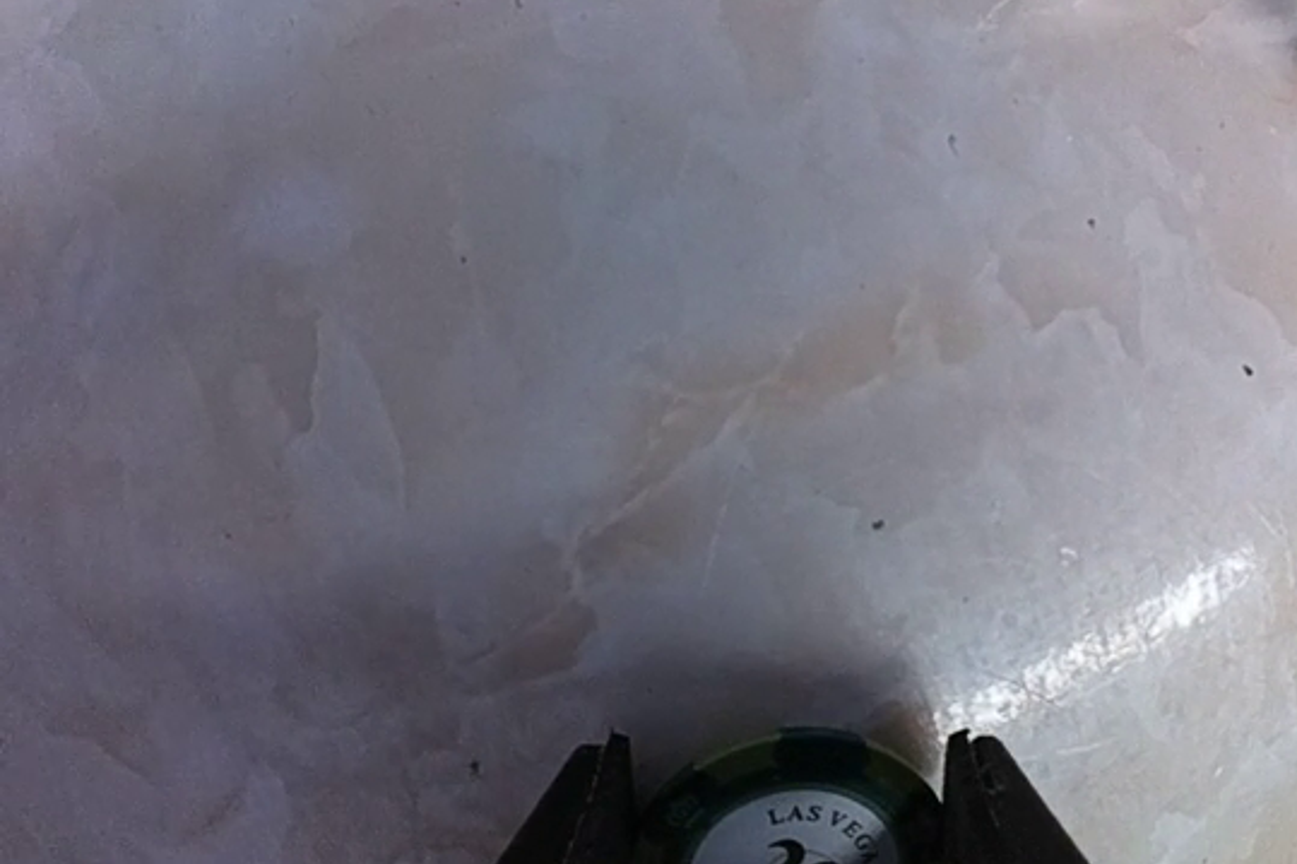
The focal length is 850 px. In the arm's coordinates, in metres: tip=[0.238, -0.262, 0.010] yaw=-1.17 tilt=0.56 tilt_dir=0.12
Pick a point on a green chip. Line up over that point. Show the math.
Green chip: pixel (804, 833)
Where the gripper would land: (783, 780)
Error right in the picture ≈ 0.001 m
Error up in the picture ≈ -0.003 m
Picture right, in the arm's axes = (cos(yaw), sin(yaw)) = (cos(-1.17), sin(-1.17)) = (0.390, -0.921)
Picture up, in the arm's axes = (-sin(yaw), cos(yaw)) = (0.921, 0.390)
Move = error right * picture right + error up * picture up = 0.001 * (0.390, -0.921) + (-0.003) * (0.921, 0.390) = (-0.002, -0.002) m
Goal = tip + move = (0.238, -0.262) + (-0.002, -0.002) = (0.236, -0.264) m
Length of the move = sqrt((-0.002)^2 + (-0.002)^2) = 0.003 m
Lined up already (within 0.02 m)? 0.003 < 0.02, so yes
